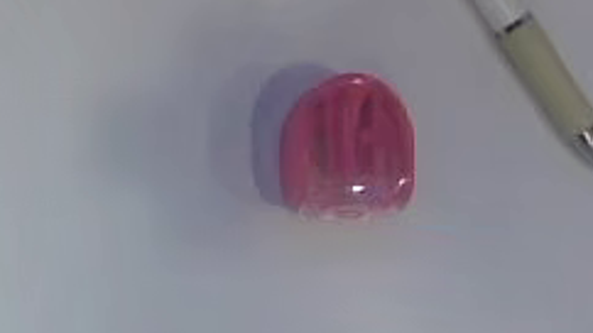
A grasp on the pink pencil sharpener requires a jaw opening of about 3.8 centimeters.
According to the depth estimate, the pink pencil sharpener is 34.4 centimeters from the camera.
